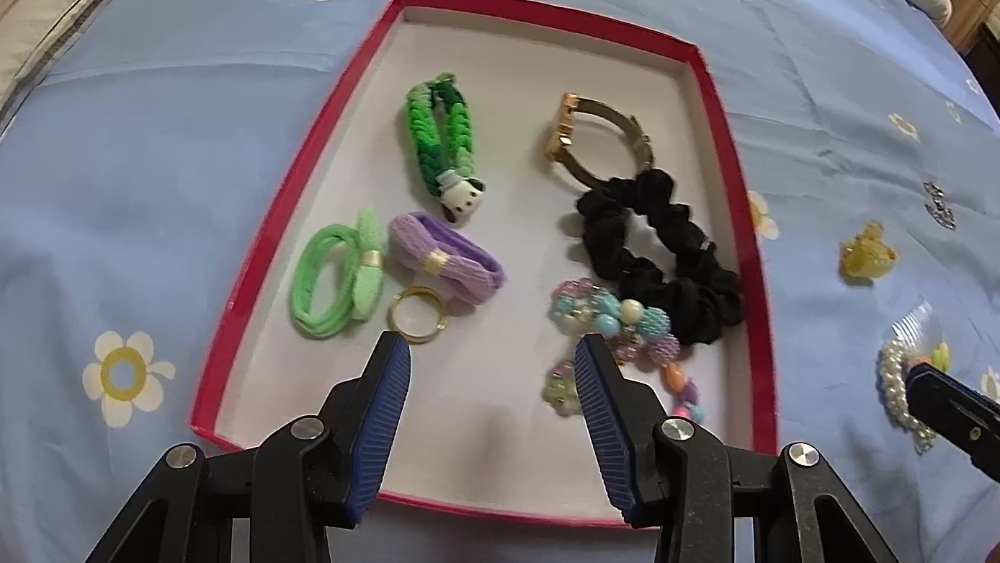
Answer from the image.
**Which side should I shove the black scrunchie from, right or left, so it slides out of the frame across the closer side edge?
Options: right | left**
left

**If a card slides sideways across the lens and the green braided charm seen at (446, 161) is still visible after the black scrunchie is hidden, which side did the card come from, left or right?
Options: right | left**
right

